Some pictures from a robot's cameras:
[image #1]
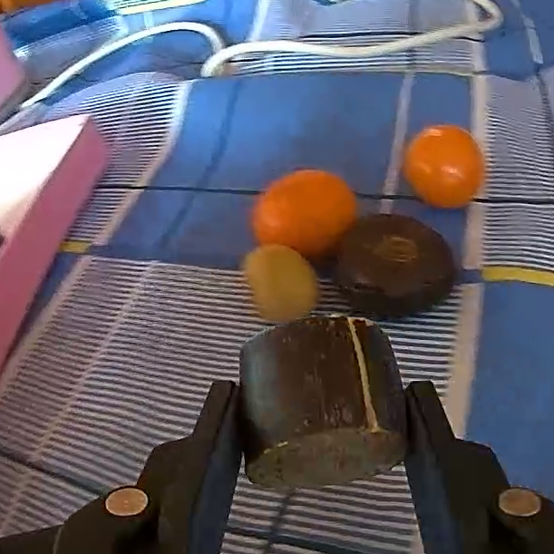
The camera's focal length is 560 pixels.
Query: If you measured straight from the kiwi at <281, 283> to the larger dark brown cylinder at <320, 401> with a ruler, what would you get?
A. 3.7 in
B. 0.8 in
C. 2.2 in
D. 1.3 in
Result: A
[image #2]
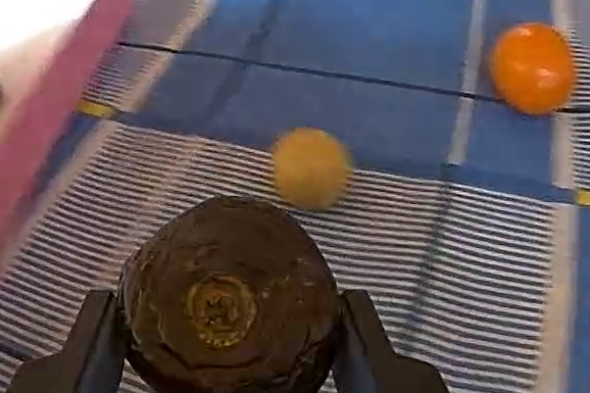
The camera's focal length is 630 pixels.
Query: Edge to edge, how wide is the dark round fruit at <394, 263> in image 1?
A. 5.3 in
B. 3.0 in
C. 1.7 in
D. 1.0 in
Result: C
